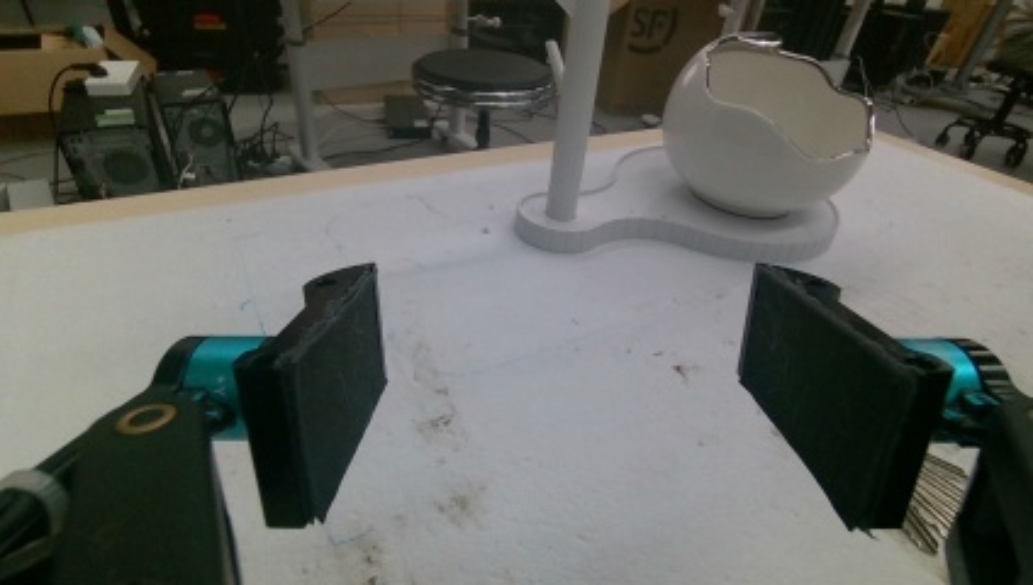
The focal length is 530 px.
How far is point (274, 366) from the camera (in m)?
0.068
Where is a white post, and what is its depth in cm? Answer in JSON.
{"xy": [568, 176], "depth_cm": 32.8}
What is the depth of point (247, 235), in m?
0.321
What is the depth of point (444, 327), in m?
0.268
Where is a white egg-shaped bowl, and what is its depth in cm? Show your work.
Position in the image: (766, 127)
Edge pixels: (673, 87), (851, 176)
Size in the image = sqrt((851 - 673)^2 + (176 - 87)^2) = 199 px
Physical size ≈ 12.7 cm
Depth = focal length * physical size / size in the image = 530 * 12.7 / 199 = 33.8 cm
